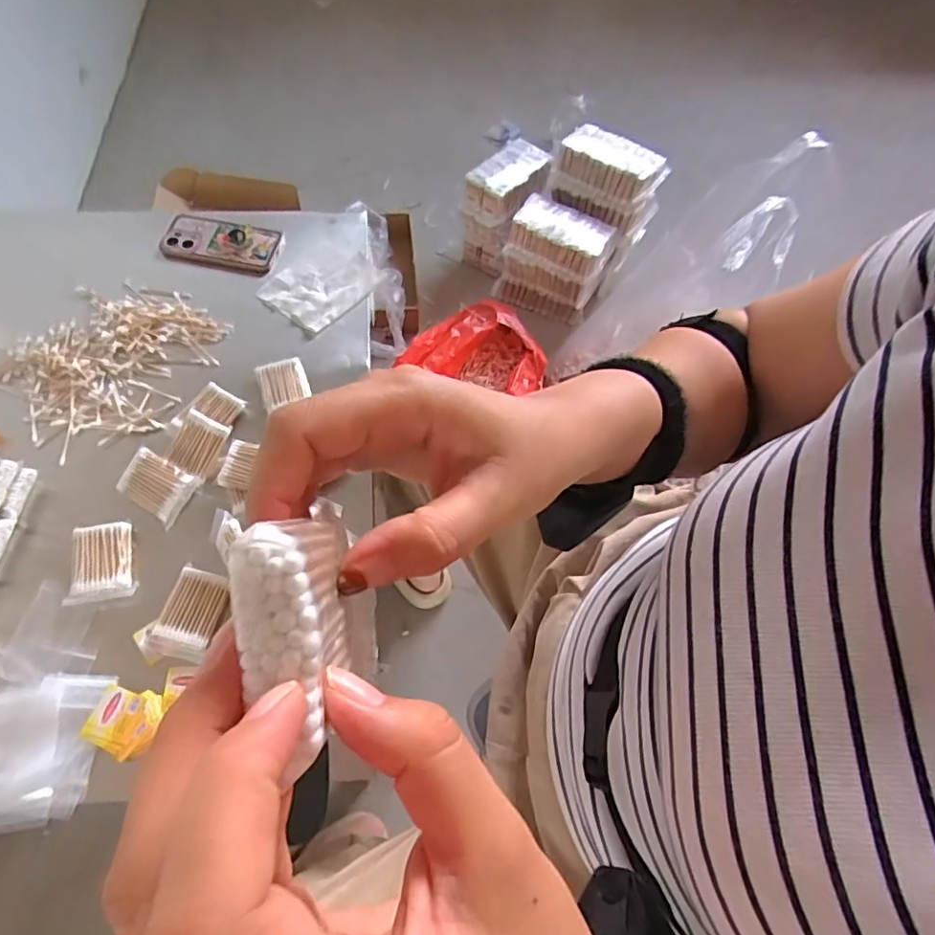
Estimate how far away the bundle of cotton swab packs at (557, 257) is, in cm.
134.0
